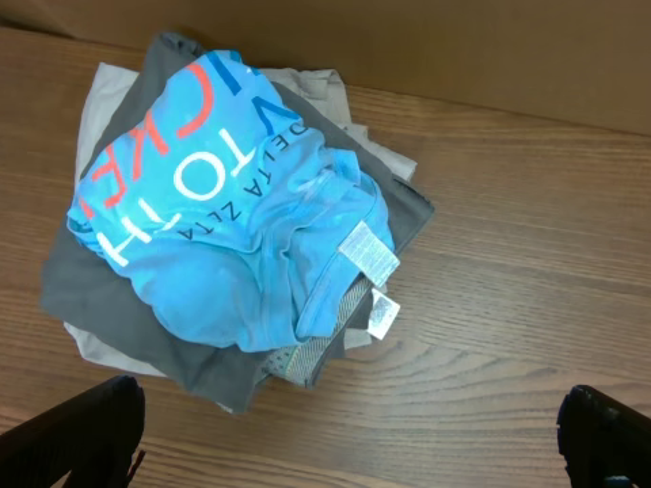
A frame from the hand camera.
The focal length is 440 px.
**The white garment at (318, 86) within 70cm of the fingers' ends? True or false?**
true

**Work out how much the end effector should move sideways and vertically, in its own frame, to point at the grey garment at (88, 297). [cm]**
left by 20.1cm, down by 11.0cm

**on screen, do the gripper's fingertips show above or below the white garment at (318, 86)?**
below

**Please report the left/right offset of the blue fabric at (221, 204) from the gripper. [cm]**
left by 10.0cm

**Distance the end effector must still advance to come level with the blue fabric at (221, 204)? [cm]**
about 24.1cm

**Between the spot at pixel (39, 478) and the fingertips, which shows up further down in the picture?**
the spot at pixel (39, 478)

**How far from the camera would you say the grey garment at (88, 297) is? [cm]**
about 33.2cm

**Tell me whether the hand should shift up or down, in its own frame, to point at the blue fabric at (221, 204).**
down

